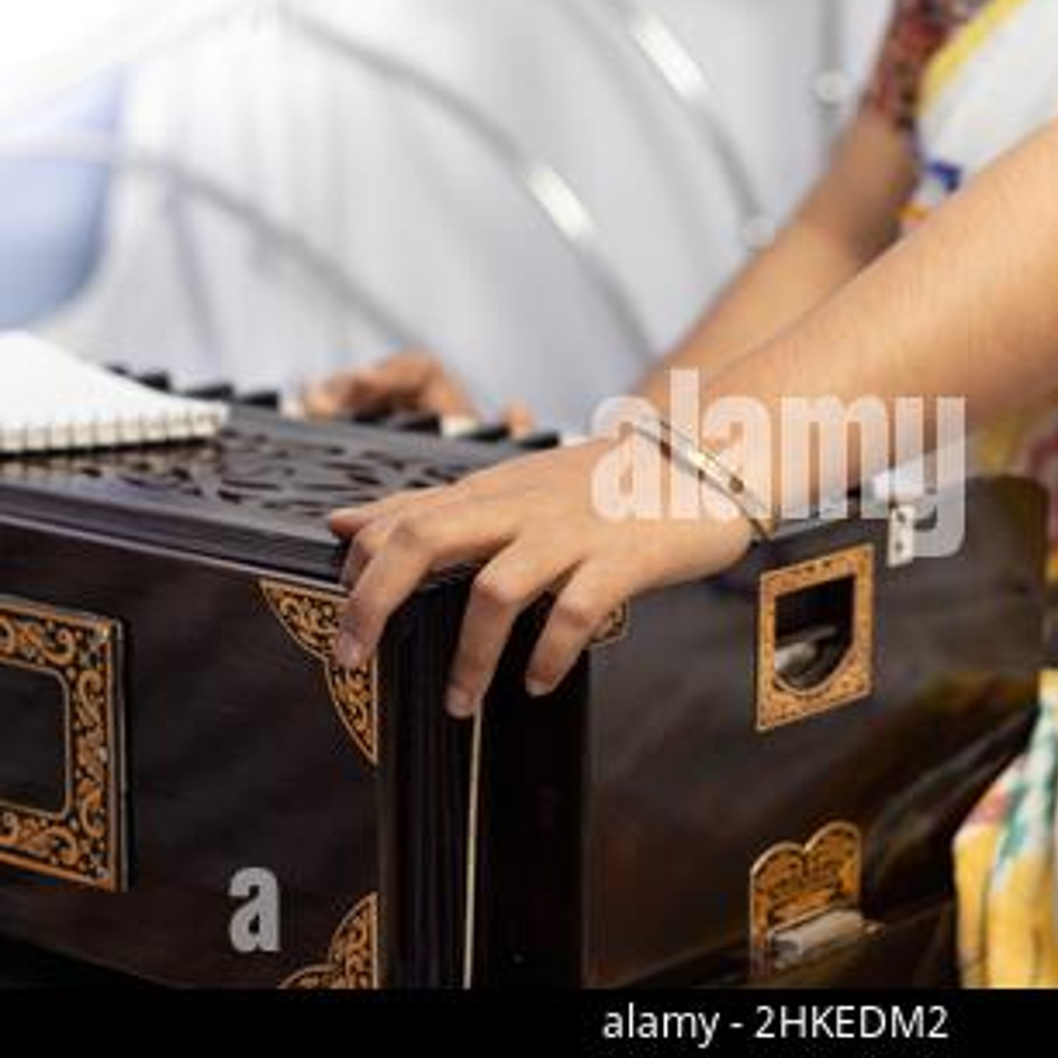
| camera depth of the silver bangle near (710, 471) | 1.35 m. |
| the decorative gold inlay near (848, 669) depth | 1.42 m. |
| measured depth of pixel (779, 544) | 1.37 m. |
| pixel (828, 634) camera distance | 1.42 m. |
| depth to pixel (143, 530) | 1.34 m. |
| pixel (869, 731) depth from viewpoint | 1.44 m. |
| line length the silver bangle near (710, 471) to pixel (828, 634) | 0.10 m. |
